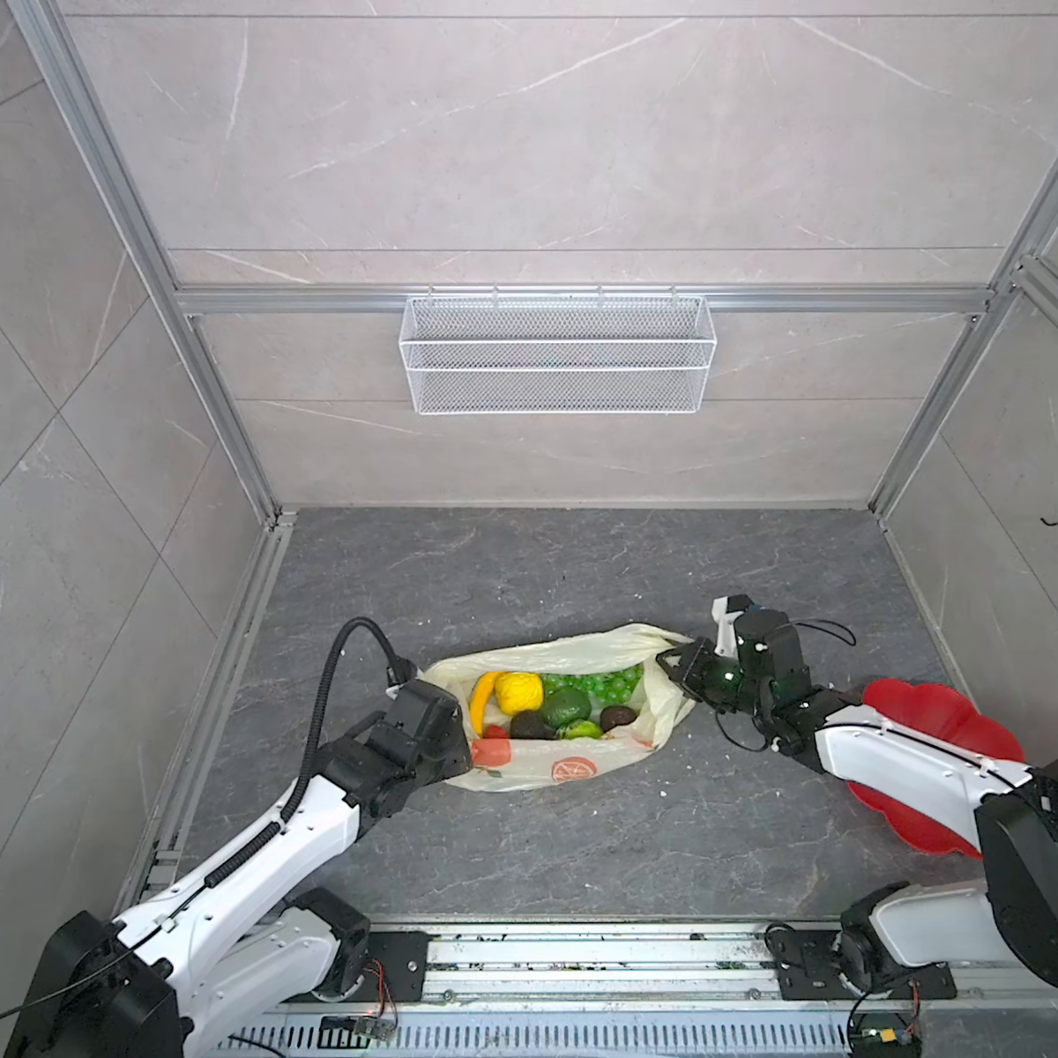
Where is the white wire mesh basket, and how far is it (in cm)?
(604, 361), 90.2 cm
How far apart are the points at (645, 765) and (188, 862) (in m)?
0.618
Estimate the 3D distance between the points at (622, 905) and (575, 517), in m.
0.668
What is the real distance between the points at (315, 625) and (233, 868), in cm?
61.9
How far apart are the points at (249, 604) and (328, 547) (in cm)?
16.4
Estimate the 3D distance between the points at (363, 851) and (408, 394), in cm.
62.8
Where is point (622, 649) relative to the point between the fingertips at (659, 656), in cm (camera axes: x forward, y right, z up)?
-1.6, -5.2, 1.2
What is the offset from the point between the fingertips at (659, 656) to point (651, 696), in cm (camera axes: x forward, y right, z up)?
-4.9, -1.8, -4.5
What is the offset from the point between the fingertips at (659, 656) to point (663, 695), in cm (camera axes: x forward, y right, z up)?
-5.4, -0.4, -4.2
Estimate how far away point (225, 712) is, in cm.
98.0
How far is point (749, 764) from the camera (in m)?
0.913
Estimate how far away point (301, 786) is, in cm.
54.3
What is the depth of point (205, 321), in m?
0.981
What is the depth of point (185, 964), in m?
0.419
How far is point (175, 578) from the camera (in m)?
0.977
